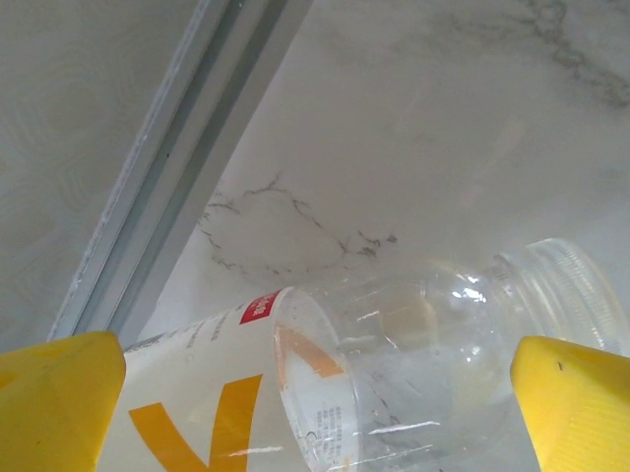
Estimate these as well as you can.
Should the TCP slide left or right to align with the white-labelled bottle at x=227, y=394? left
